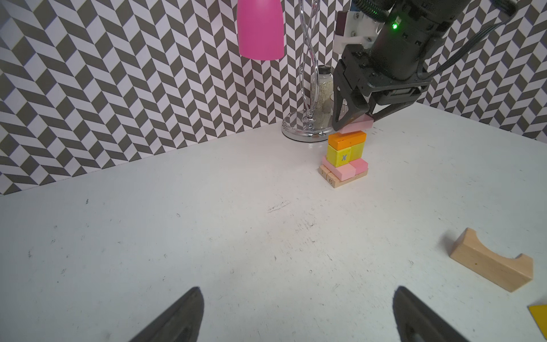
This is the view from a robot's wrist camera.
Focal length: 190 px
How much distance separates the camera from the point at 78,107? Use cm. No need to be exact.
36

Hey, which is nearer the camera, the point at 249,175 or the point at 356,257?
point at 356,257

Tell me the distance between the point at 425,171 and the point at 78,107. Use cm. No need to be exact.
66

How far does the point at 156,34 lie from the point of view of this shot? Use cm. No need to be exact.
37

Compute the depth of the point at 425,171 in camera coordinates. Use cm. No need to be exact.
37

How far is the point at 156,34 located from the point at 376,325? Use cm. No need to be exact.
56

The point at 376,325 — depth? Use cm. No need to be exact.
19

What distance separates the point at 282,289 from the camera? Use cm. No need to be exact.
21

